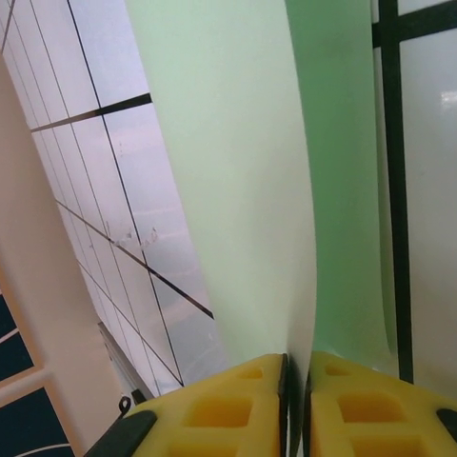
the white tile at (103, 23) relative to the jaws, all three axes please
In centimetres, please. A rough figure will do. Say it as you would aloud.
eight centimetres left, eight centimetres up, twelve centimetres forward
